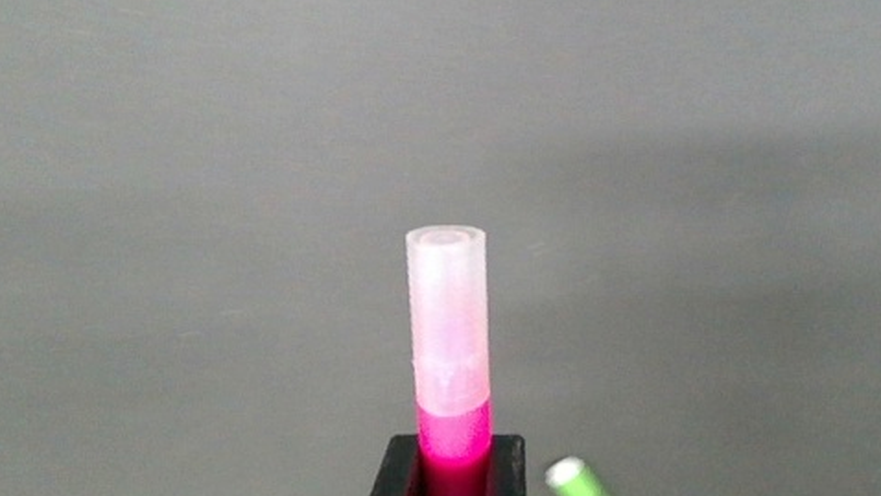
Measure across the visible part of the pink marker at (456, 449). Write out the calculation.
True span ~ 1.4 cm
Edges: (422, 451), (488, 448)
Span in pixels = sqrt((488 - 422)**2 + (451 - 448)**2) = 66 px
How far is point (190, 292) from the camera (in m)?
0.366
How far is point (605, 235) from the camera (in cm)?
35.1
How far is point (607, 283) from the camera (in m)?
0.358
